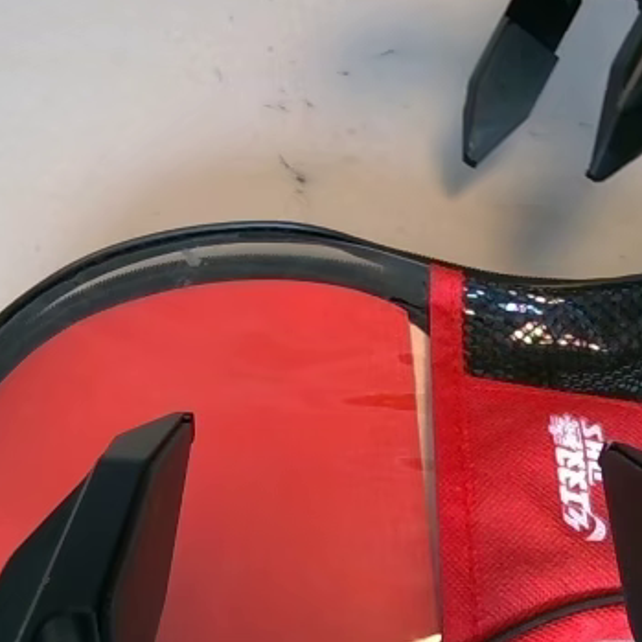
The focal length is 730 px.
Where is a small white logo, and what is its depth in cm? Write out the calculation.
Position in the image: (580, 440)
Endpoints: (573, 417), (594, 540)
Apparent size = √((594 − 573)² + (540 − 417)²) = 125 px
Physical size ≈ 3.7 cm
Depth = focal length × physical size / apparent size = 730 × 3.7 / 125 = 21.6 cm
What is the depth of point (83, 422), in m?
0.231
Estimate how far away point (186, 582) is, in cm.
20.8
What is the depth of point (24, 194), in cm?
30.6
